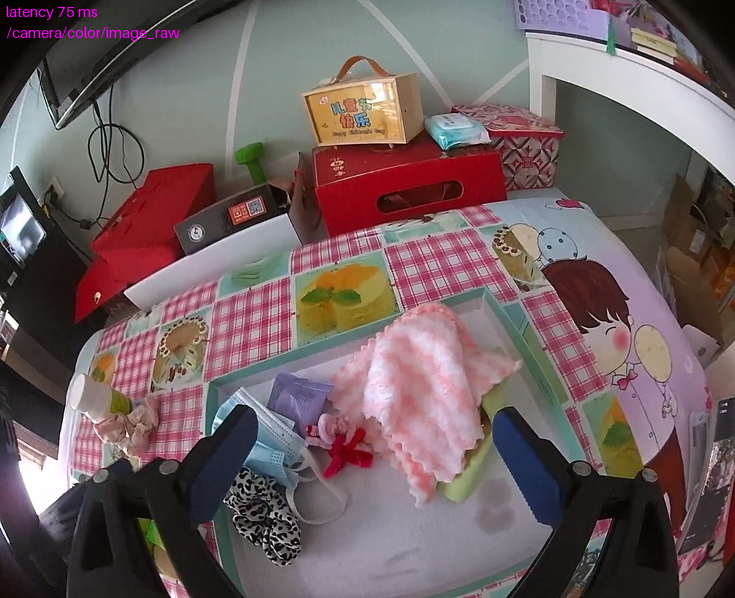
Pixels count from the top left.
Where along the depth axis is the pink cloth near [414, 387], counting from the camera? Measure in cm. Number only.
19.3
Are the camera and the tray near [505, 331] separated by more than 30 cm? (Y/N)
N.
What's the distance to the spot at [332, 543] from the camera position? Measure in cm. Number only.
17.3
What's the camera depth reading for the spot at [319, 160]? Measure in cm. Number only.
48.8
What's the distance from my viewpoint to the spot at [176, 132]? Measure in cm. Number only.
43.9
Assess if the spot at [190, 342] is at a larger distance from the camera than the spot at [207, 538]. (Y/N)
Y.
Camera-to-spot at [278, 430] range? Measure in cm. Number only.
20.8
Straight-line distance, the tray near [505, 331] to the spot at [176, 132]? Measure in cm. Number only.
78.8
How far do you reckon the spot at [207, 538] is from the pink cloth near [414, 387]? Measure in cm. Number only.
25.6
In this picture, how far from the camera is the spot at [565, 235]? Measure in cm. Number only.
29.9
